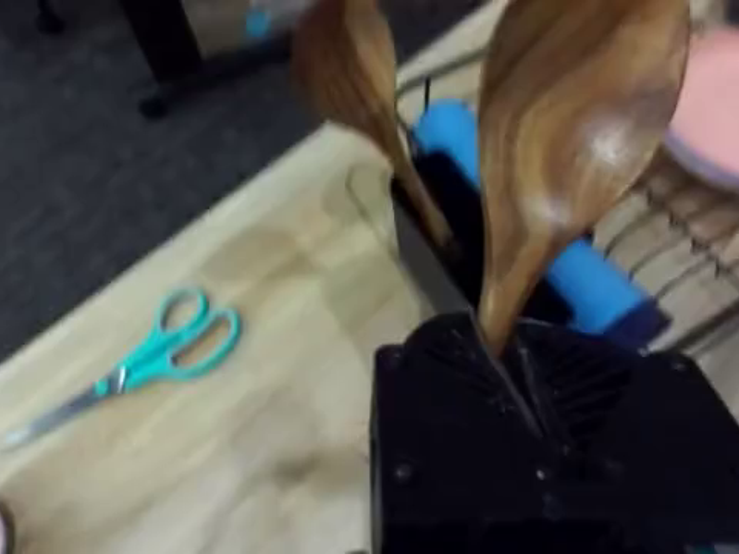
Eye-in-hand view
How much distance separates the camera from the brown wooden spoon seen at (571, 139) (m)? 0.180 m
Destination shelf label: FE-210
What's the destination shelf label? FE-210
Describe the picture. A black gripper is close to wooden utensils in a dark holder on a wooden table, with teal-handled scissors to the left and a wire rack holding a pink item to the right.
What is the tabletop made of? The tabletop seems to be made of light-coloured wood.
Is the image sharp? No, it's rather blurry.
